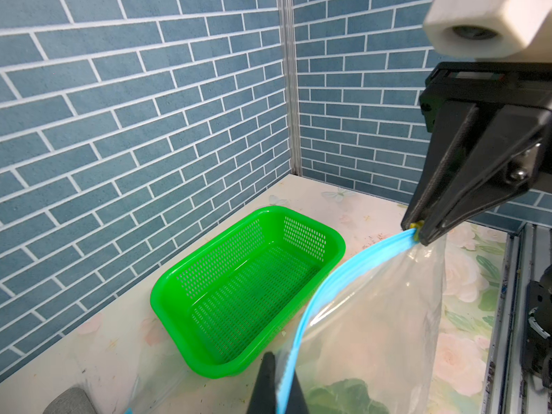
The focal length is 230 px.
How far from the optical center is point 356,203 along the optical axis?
0.79 metres

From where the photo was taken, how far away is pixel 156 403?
381 mm

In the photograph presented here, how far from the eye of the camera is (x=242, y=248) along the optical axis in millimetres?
589

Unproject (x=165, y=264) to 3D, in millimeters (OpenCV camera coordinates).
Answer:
(-311, 152, 647)

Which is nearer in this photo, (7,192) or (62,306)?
(7,192)

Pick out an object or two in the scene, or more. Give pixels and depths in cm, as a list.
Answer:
- green basket (238, 297): 52.3 cm

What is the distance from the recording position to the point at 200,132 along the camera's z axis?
64.9cm

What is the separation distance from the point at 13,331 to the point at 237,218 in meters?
0.56

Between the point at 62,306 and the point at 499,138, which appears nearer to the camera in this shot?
the point at 499,138

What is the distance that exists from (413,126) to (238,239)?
574 millimetres

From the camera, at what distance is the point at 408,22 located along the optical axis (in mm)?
584

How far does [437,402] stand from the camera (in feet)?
1.12

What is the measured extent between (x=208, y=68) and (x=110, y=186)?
1.182 feet

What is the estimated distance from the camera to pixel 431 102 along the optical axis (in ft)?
0.53

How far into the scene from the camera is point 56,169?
0.45 m

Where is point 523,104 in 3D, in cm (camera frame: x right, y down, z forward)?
(12.6, -4.9, 12.3)

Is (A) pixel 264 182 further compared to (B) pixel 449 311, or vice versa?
(A) pixel 264 182

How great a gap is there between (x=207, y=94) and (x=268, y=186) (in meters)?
0.38
